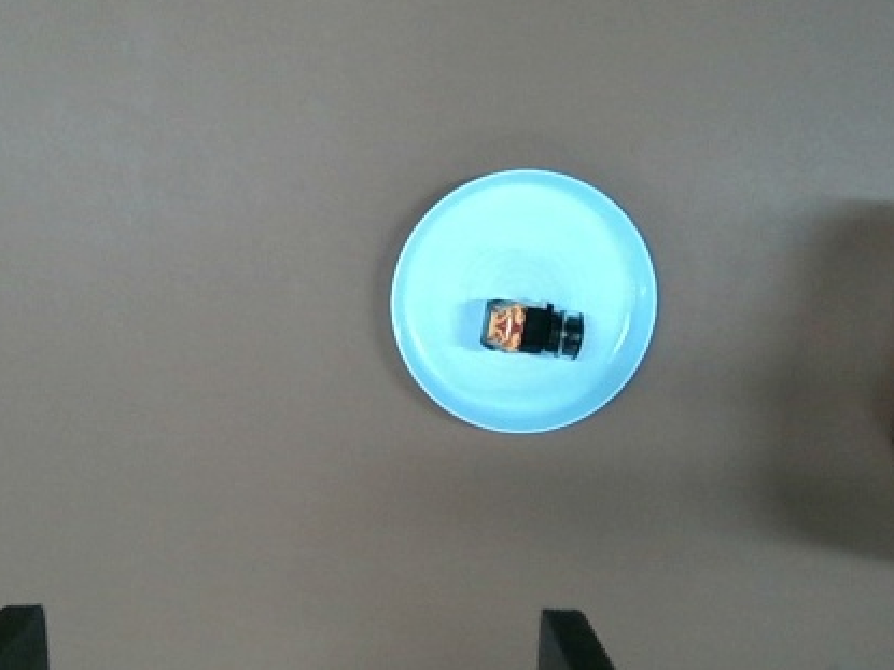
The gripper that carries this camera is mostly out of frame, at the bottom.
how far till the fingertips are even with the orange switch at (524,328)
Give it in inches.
approximately 16.3 inches

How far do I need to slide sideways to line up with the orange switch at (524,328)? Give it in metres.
right by 0.133 metres

